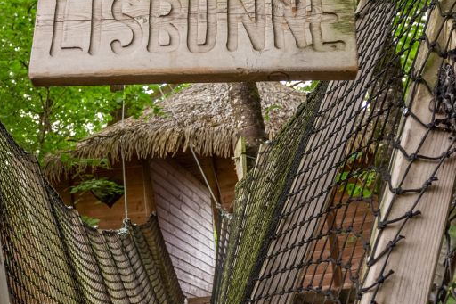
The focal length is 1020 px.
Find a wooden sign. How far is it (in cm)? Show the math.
Position in the image: (195, 28)
Endpoints: (35, 33), (353, 22)
Span in the image = sqrt((353 - 35)**2 + (33 - 22)**2) = 318 px
True span ~ 60.6 cm
Depth = focal length * true span / span in the image = 1020 * 60.6 / 318 = 194.4 cm
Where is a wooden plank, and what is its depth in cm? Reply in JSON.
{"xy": [288, 275], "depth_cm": 239.4}
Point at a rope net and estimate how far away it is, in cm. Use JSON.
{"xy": [79, 283], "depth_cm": 354.4}
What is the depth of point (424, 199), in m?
1.779
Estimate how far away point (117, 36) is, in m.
1.939
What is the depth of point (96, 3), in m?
1.969
